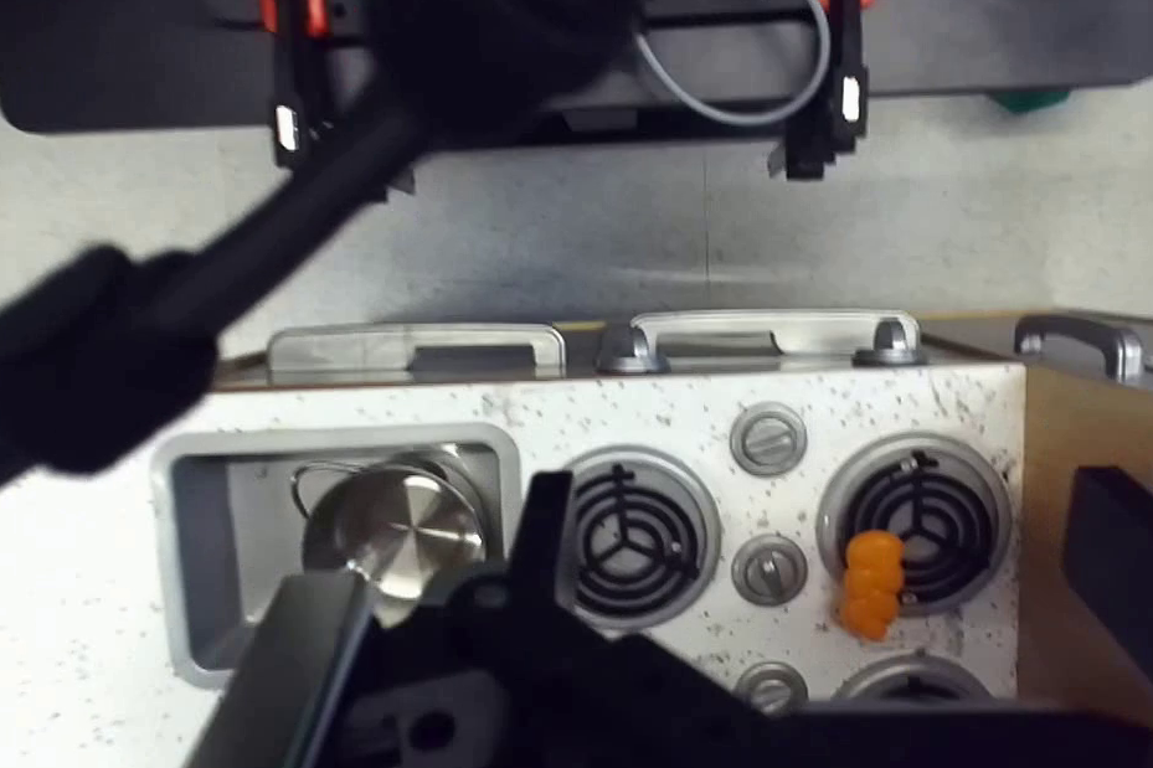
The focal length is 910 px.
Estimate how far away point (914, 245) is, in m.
1.229
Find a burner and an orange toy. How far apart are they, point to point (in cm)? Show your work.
Burner: pixel (916, 488), depth ≈ 65.1 cm
Orange toy: pixel (873, 577), depth ≈ 63.2 cm
Gap in the image plane ≈ 7.0 cm
Depth gap = 65.1 - 63.2 = 1.9 cm
Straight-line distance = √(gap in the image plane² + depth gap²) = √(7.0² + 1.9²) = 7.3 cm
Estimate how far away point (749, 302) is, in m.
1.244
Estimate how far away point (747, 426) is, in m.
0.652
